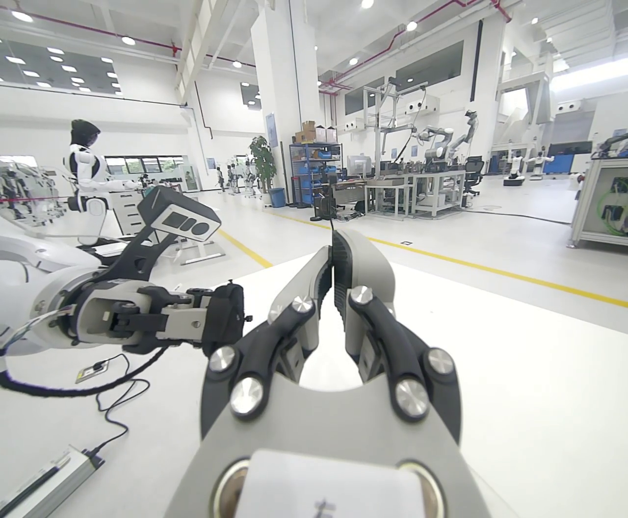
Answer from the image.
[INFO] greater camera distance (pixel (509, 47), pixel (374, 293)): pixel (509, 47)
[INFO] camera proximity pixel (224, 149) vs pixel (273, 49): pixel (273, 49)
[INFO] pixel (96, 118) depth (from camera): 5.9 m
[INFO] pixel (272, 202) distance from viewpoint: 5.7 m
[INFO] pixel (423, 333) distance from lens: 0.4 m
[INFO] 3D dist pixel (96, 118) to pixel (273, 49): 5.6 m
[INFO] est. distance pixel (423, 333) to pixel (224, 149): 8.3 m
